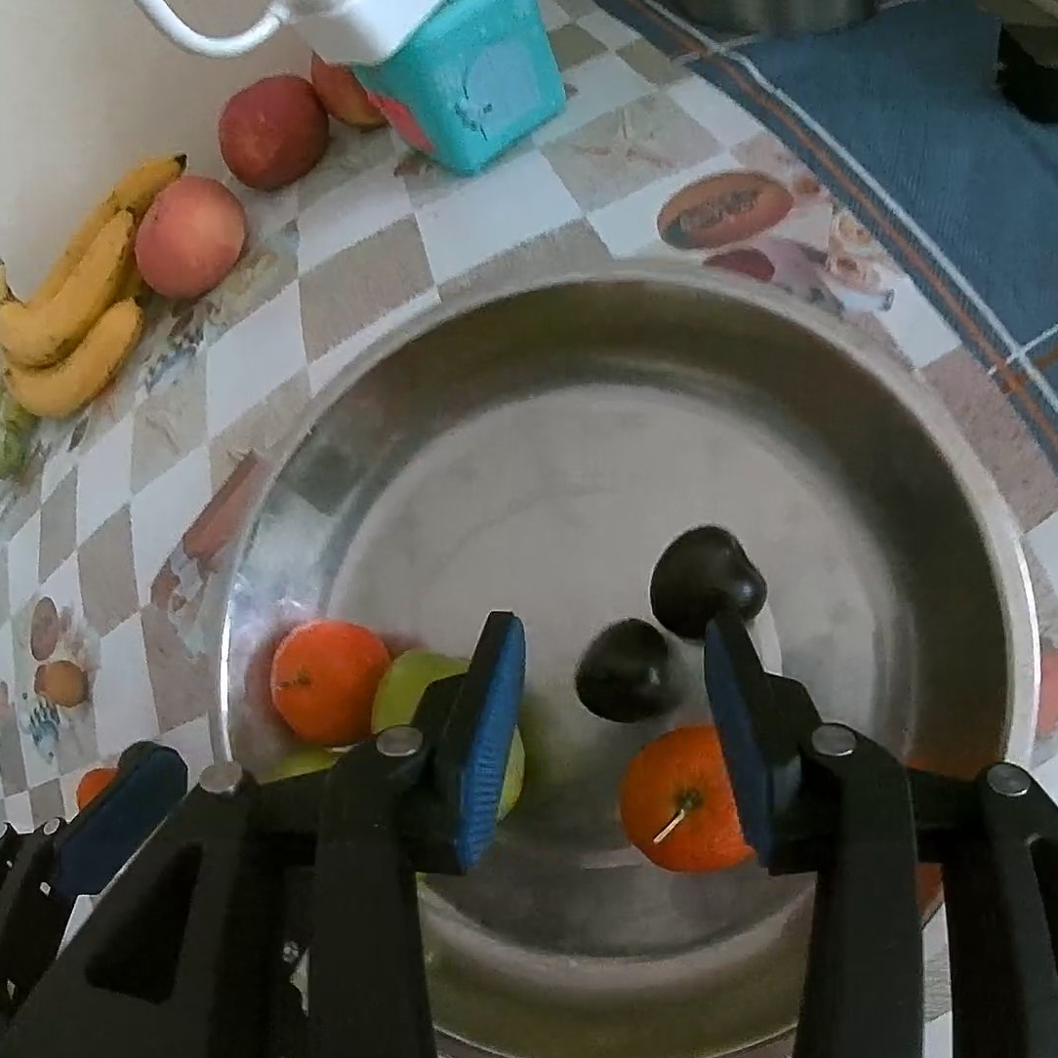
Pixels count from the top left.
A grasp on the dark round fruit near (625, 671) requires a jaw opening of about 25 millimetres.
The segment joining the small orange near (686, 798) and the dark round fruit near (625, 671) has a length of 33 millimetres.
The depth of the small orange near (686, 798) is 117 millimetres.
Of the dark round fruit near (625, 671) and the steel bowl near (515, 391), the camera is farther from the steel bowl.
